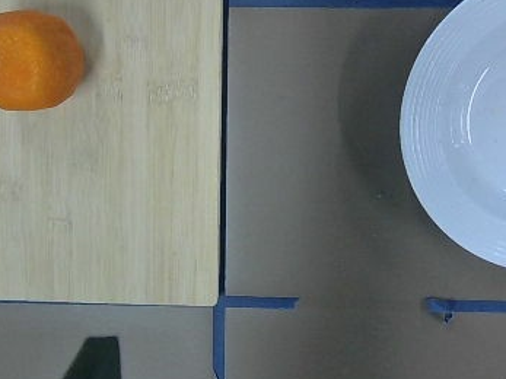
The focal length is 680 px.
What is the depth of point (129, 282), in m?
0.53
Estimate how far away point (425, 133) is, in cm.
48.5
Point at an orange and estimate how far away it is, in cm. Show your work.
Position in the image: (26, 59)
Edges: (20, 11), (31, 110)
Apparent size = sqrt((31 - 20)^2 + (110 - 11)^2) = 100 px
True size: about 6.6 cm
Depth = focal length * true size / apparent size = 680 * 6.6 / 100 = 44.9 cm
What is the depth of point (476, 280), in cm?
53.5
